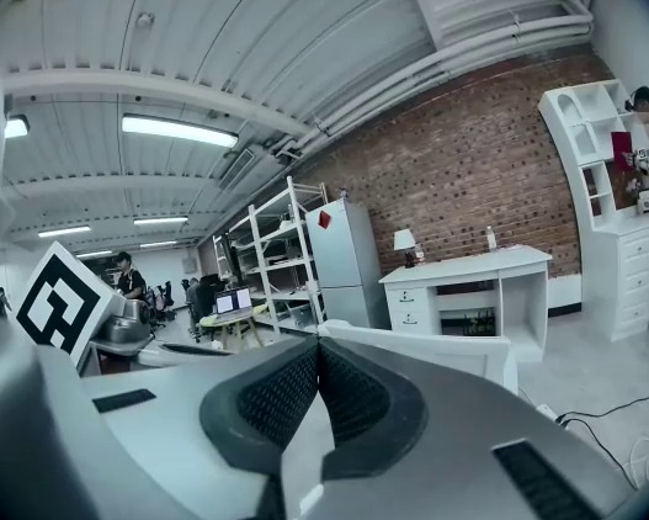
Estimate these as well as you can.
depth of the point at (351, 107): 162 cm
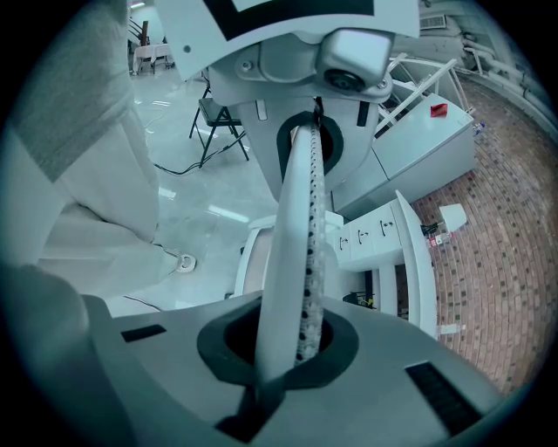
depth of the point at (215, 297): 67 cm
